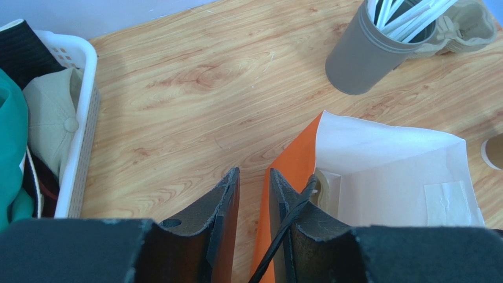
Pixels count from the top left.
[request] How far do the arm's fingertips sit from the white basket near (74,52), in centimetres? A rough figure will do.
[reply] 36
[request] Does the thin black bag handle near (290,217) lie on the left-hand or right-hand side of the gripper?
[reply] right
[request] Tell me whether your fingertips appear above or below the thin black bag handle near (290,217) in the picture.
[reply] above
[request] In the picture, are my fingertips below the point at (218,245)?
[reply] no
